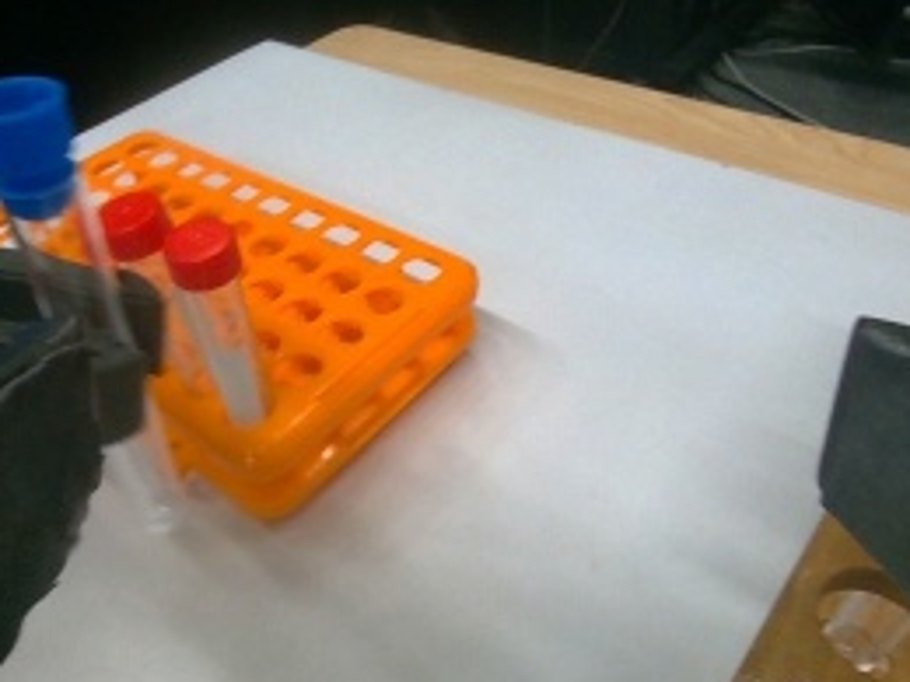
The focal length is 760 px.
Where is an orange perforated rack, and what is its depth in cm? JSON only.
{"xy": [358, 292], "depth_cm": 29.7}
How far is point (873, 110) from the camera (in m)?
1.565
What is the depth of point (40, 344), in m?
0.075
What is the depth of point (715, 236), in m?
0.365
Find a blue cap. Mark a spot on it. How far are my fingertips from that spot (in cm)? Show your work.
Where the fingertips would meet: pixel (440, 347), depth ~ 11.2 cm
Blue cap: pixel (8, 110), depth ~ 12.1 cm
Forward = object depth - fingertip depth = 12.1 - 11.2 = 0.9 cm
Right of the fingertips ~ -6.8 cm
Down from the fingertips ~ -3.8 cm
Straight-line distance = sqrt(forward**2 + right**2 + down**2) = sqrt(0.9**2 + (-6.8)**2 + (-3.8)**2) = 7.8 cm
